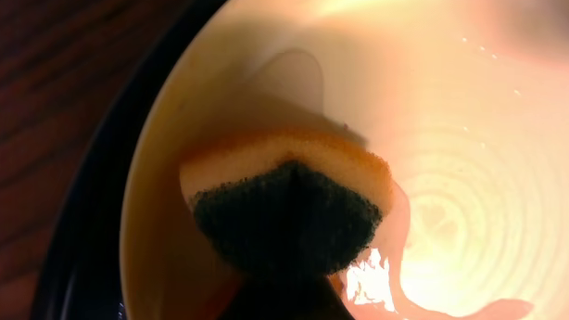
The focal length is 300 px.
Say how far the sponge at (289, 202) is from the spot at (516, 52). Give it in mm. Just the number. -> 90
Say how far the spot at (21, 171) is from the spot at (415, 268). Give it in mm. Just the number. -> 136
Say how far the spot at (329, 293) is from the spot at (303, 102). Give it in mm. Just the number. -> 54
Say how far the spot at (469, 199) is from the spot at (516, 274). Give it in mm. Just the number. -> 34
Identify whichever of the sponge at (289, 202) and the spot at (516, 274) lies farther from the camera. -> spot at (516, 274)
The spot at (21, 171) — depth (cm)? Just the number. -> 9.3
